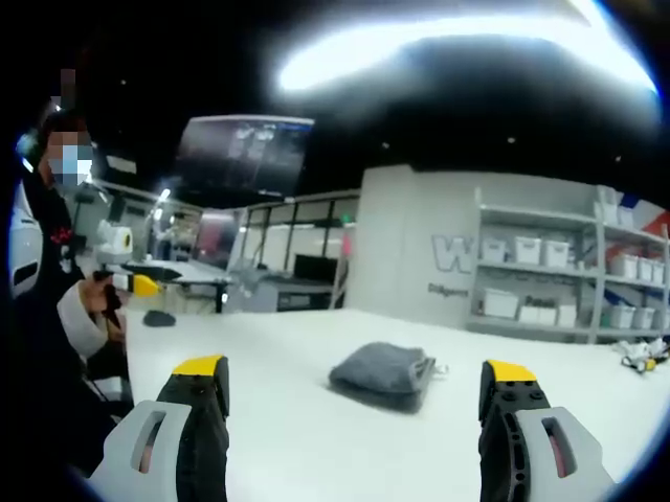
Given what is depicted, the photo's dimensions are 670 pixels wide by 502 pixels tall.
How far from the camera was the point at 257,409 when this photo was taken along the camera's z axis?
0.248 metres

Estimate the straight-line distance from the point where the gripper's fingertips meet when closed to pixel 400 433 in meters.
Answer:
0.227

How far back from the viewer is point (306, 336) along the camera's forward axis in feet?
2.121

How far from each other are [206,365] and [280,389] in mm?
292

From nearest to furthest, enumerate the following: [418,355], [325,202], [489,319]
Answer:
[418,355] → [489,319] → [325,202]

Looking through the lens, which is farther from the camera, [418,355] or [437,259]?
[437,259]

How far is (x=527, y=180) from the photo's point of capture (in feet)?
7.172

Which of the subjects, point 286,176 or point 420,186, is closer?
point 286,176

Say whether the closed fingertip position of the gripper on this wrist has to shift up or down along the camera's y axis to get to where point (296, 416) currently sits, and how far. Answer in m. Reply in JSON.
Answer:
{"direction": "down", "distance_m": 0.170}

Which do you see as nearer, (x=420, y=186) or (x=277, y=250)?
(x=420, y=186)

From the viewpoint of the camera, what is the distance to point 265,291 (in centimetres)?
237.3

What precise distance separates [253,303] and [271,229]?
123.25 inches

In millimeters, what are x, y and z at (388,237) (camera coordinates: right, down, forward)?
(541, -306, 3046)

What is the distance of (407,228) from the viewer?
9.935 ft

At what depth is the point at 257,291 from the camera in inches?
95.79

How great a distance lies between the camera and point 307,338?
24.87 inches

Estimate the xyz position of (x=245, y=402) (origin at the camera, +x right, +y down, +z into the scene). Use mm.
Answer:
(-158, 215, 258)

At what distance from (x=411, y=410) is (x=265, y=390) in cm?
24.7

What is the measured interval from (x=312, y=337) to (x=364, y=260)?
2529mm

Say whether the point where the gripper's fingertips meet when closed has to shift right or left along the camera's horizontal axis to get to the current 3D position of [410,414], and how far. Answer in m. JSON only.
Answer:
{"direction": "right", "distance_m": 0.088}

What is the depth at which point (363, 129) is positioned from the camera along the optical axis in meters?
2.613

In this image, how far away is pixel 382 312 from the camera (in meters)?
2.973

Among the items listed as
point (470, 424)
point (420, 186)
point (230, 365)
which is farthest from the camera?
point (420, 186)

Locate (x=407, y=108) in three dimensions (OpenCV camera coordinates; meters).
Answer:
(0.661, -1.738, 2.049)

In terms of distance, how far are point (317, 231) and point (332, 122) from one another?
7.581 ft

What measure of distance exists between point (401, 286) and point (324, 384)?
269.0 cm

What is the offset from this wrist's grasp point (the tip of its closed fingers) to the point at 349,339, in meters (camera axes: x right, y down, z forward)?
(-0.014, 0.202, 0.561)
